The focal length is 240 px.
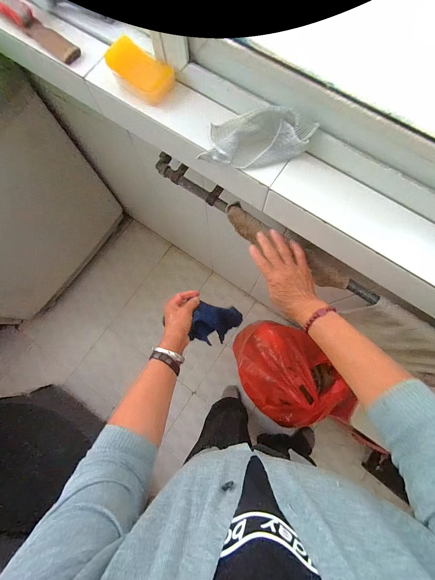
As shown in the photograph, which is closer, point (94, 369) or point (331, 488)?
point (331, 488)

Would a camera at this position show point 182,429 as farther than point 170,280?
No

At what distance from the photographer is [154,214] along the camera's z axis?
48.08 inches

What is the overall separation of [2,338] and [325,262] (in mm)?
1436

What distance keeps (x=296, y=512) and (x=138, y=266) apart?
4.009ft

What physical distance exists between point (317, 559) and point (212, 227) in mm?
1112

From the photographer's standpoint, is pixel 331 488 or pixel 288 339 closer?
pixel 331 488

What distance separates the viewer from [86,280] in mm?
1231

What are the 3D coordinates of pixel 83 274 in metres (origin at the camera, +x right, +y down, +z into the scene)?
(-0.686, -0.079, 1.234)

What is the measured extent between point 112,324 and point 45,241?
488mm

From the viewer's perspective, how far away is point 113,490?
0.826 ft

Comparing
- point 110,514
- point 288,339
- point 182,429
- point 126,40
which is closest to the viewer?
point 110,514

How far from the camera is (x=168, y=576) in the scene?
0.520 feet

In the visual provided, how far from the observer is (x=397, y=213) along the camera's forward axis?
37.5 cm

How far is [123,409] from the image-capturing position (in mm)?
357

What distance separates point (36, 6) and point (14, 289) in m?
1.02

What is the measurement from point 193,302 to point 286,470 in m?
0.33

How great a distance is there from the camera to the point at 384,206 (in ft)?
1.25

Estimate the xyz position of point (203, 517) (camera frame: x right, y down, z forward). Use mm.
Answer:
(-12, 189, 200)

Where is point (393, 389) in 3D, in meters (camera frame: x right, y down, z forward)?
(0.212, 0.120, 0.291)

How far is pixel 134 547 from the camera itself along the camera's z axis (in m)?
0.18

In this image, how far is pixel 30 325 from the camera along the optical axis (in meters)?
1.19

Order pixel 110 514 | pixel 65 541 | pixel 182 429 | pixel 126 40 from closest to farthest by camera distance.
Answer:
pixel 65 541 → pixel 110 514 → pixel 126 40 → pixel 182 429
